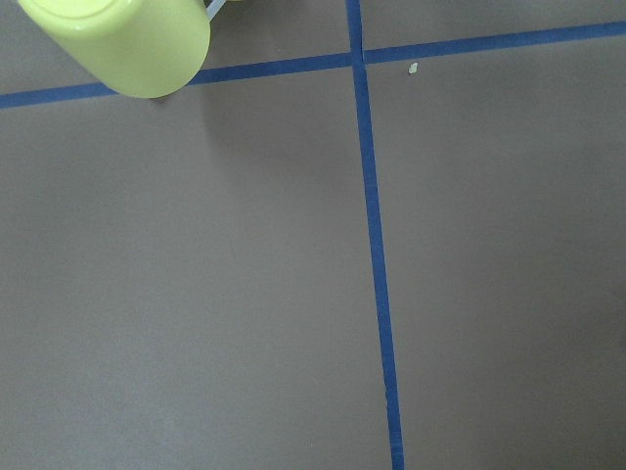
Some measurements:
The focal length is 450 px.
**Question:** Would you say the spot at pixel column 102, row 87 lies more than 430 millimeters from where the camera is? (yes/no)
**Answer:** No

**Question:** what depth is the spot at pixel column 335, row 390 at
(in millimetres) Answer in a sentence.
**Answer:** From where the picture was taken, the spot at pixel column 335, row 390 is about 359 millimeters away.

**Question:** For this image, determine the depth of the spot at pixel column 66, row 280. (in millimetres) Answer in a sentence.
**Answer:** The scene depth at the spot at pixel column 66, row 280 is 350 millimeters.

